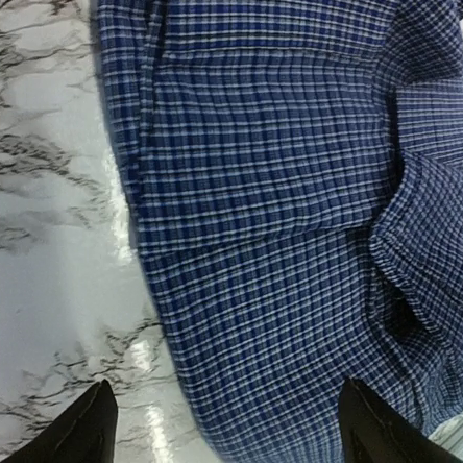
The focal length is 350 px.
[request] How far forward must the end effector still travel before its fingertips draw even with the dark blue checked shirt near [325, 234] (inches)?
[reply] about 3.8 inches
[request] Please give the horizontal and the vertical move that line up the jaws with the dark blue checked shirt. [inches]
[reply] right: 2.0 inches, then up: 0.3 inches
